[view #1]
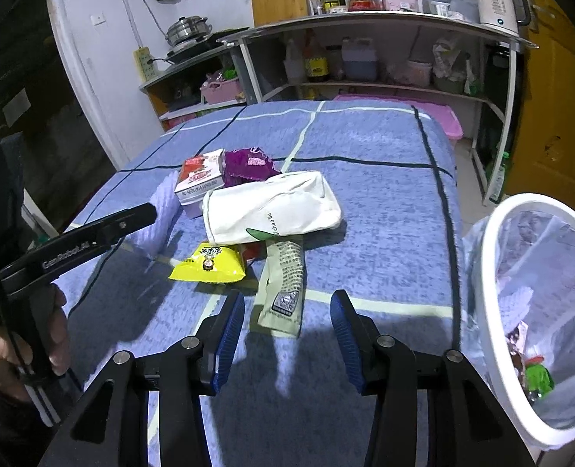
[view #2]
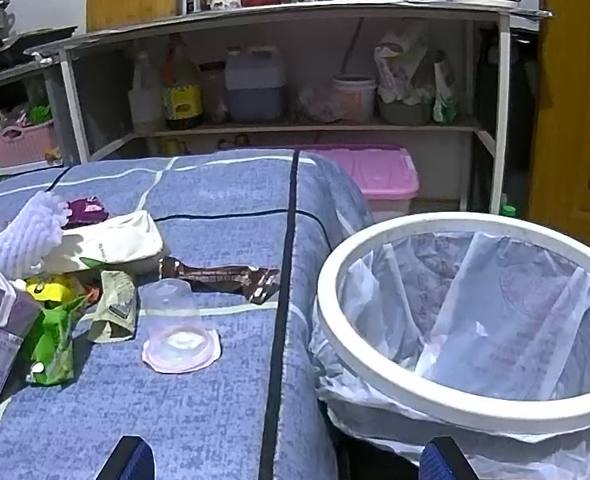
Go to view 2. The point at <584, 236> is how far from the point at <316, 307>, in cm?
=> roughly 115.0 centimeters
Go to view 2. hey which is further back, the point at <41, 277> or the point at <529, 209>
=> the point at <529, 209>
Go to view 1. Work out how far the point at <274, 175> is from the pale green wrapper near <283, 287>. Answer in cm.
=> roughly 8.4 centimeters
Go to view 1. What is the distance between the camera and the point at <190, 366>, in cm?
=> roughly 6.5 centimeters
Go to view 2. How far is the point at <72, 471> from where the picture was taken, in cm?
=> roughly 19.3 centimeters
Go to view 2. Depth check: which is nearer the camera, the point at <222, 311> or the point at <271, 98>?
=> the point at <222, 311>
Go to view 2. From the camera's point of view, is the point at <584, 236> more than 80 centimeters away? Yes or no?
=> yes
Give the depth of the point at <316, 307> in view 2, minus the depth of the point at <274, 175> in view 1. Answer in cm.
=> 13.8 centimeters
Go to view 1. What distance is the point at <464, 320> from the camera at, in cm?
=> roughly 10.8 centimeters
